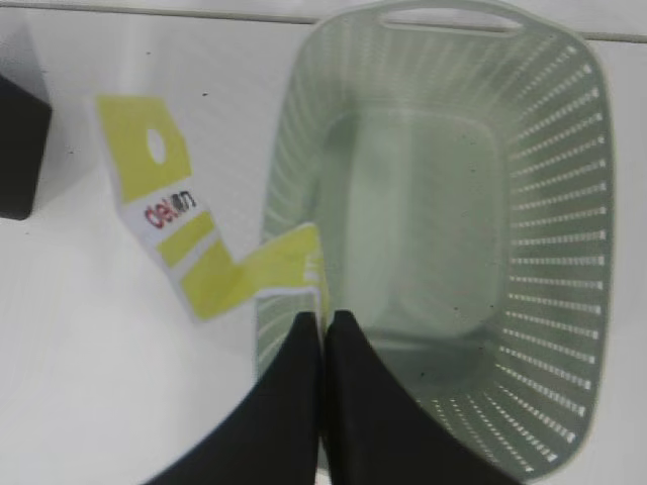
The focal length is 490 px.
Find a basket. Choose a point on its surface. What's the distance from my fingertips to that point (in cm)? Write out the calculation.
Where the fingertips would meet: pixel (320, 327), depth ≈ 12.1 cm
Basket: pixel (443, 152), depth ≈ 31.0 cm
Forward = object depth − fingertip depth = 31.0 − 12.1 = 18.9 cm
Right of the fingertips ≈ 7.5 cm
Down from the fingertips ≈ -7.0 cm
Total distance = √(forward² + right² + down²) = √(18.9² + 7.5² + (-7.0)²) = 21.5 cm
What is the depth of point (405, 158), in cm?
30.9
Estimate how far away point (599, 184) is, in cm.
22.0
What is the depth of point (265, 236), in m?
0.245
